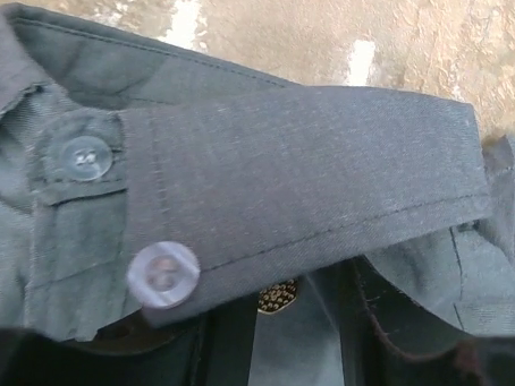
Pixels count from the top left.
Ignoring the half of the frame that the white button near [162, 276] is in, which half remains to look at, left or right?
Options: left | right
right
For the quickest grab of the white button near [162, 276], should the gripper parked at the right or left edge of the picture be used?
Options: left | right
left
